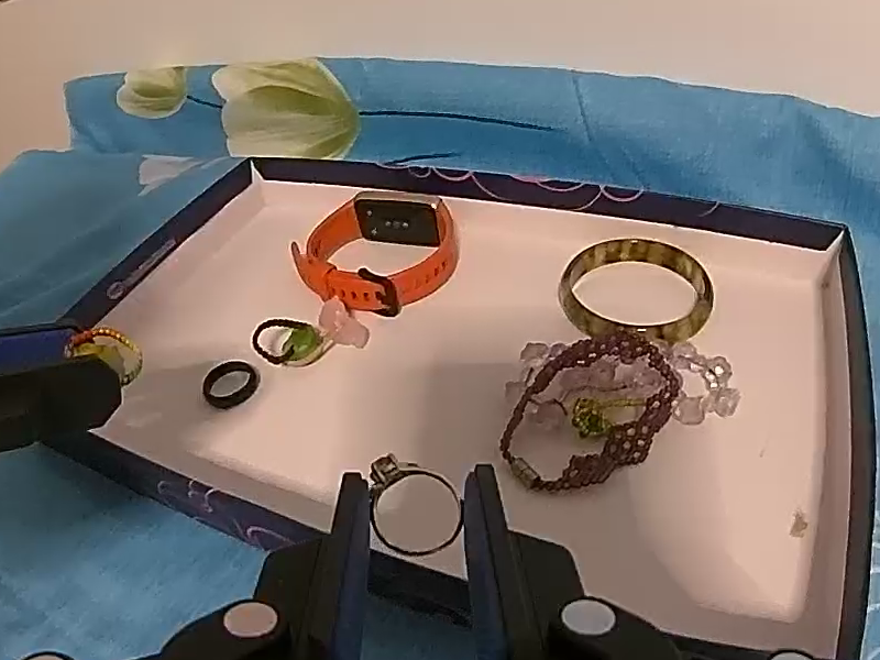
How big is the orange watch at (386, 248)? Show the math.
Actual span ≈ 6.9 cm
Opposite edges: (314, 291), (449, 213)
Span in the image = √((449 - 314)² + (291 - 213)²) = 156 px
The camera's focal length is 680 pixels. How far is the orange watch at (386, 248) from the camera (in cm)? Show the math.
Depth = focal length × actual span / span in the image = 680 × 6.9 / 156 = 30.1 cm
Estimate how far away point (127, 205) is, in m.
0.394
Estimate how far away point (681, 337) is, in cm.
23.8
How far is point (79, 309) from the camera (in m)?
0.269
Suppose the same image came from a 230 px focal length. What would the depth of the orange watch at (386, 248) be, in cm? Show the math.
Depth = focal length × actual span / span in the image = 230 × 6.9 / 156 = 10.2 cm
